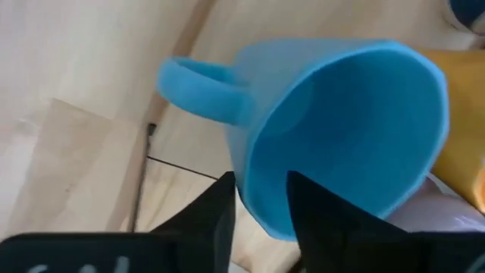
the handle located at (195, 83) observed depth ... 9.2 centimeters
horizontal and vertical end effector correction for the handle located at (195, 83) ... left 2.7 centimeters, up 4.3 centimeters
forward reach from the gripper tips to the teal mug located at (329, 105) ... 6.0 centimeters
